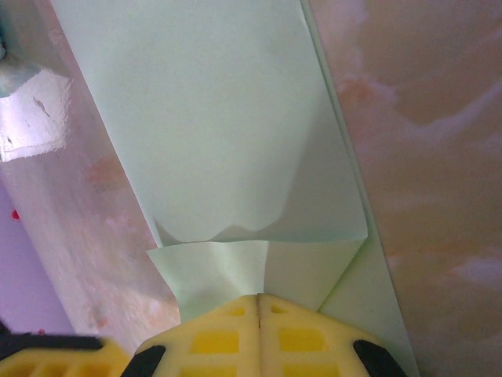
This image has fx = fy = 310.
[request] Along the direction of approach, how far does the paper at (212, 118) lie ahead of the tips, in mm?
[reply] Approx. 12 millimeters.
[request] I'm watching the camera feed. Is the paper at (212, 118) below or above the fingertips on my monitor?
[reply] Above.
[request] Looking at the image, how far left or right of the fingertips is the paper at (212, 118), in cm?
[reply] 1.3 centimeters left.
